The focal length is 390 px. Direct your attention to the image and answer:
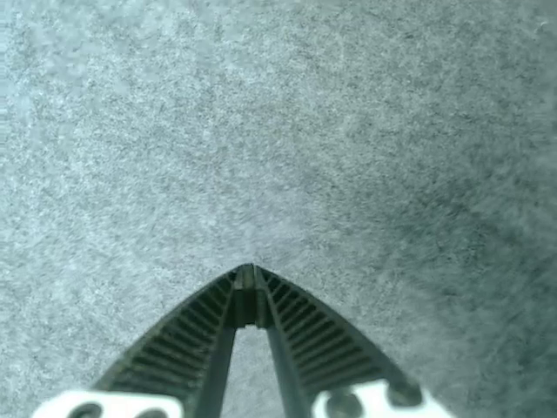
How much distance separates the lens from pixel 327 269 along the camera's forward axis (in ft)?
0.808

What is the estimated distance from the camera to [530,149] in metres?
0.236

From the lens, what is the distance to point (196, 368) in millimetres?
86

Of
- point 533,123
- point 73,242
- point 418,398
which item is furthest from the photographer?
point 73,242

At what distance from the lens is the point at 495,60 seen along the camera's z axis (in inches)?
9.34

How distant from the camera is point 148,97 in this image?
258 millimetres

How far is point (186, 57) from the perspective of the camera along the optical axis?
10.06 inches

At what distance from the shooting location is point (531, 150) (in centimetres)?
23.6

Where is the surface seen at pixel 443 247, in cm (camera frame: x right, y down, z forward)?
(10.1, 2.3, 24.0)

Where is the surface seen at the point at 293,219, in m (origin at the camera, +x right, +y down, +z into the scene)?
(0.011, 0.006, 0.248)

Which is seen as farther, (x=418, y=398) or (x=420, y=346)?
(x=420, y=346)

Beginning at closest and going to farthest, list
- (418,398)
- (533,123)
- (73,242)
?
(418,398), (533,123), (73,242)

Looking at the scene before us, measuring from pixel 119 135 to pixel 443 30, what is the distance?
215mm

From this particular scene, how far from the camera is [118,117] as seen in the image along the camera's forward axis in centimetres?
26.0

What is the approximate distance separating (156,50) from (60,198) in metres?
0.117

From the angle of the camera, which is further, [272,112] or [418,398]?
[272,112]

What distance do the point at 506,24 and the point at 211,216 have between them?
21.5 cm

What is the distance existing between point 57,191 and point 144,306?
9.6cm

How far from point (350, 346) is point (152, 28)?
245mm

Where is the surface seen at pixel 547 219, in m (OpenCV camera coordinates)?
(0.161, 0.005, 0.234)

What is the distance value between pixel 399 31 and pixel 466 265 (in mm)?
149

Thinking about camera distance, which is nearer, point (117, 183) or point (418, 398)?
point (418, 398)

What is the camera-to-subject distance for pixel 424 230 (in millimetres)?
241
